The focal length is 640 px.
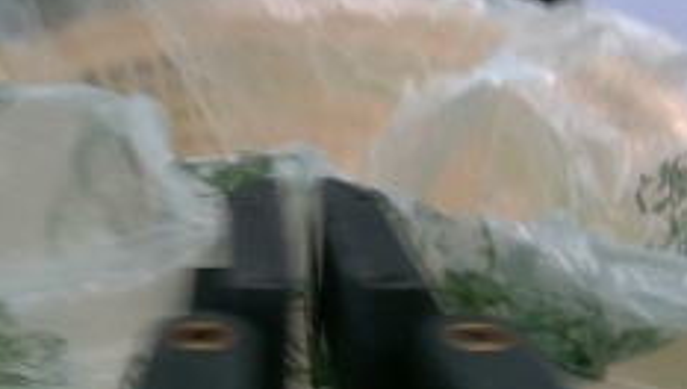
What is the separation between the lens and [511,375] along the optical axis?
0.217 feet

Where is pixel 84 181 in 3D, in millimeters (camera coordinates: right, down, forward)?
(-54, -3, 128)

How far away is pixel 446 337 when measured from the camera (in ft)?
0.239

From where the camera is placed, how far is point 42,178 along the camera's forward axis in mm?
127

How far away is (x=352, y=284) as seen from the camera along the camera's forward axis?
0.081m

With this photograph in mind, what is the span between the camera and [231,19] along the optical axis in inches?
9.31

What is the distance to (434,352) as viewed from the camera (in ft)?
0.232

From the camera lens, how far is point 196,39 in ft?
0.773

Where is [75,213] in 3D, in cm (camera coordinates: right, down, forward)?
(-5.5, 0.4, 12.6)

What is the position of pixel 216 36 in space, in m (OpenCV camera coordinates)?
(-0.048, -0.059, 0.236)

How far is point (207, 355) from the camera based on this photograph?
0.065 m

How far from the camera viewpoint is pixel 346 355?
3.21 inches
